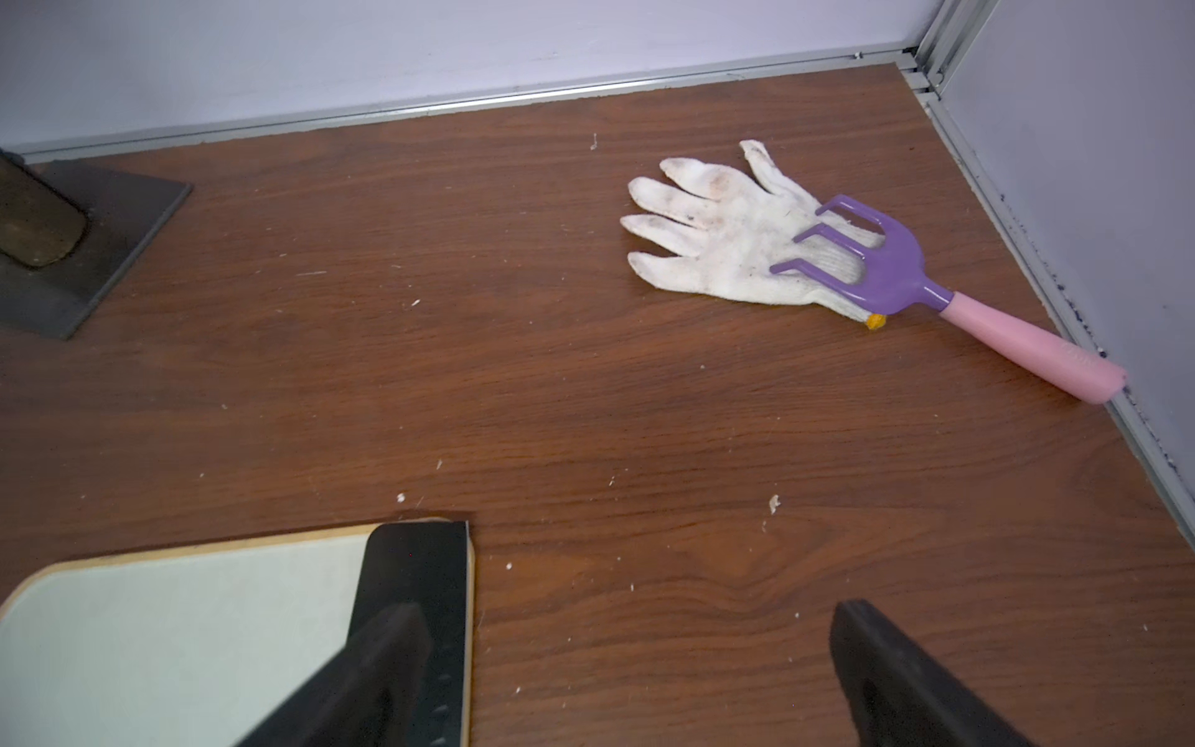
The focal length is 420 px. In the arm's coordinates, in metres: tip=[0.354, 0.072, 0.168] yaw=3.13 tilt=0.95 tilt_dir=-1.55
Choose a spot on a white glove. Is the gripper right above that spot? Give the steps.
White glove: at (728, 226)
Where the gripper would land: (622, 614)
Offset right in the image: about 0.085 m
Offset up in the image: about 0.255 m
Image right, in the arm's axes = (cos(yaw), sin(yaw)) = (cos(3.13), sin(3.13)) = (-1.000, 0.012)
Image up, in the arm's axes = (-sin(yaw), cos(yaw)) = (-0.012, -1.000)
Move = offset right * image right + offset up * image up = 0.085 * (-1.000, 0.012) + 0.255 * (-0.012, -1.000) = (-0.088, -0.254) m
New position = tip + move = (0.354, 0.072) + (-0.088, -0.254) = (0.266, -0.182) m
Length of the move = sqrt((-0.088)^2 + (-0.254)^2) = 0.269 m
Lined up (within 0.02 m)? 0.269 >= 0.02, so no
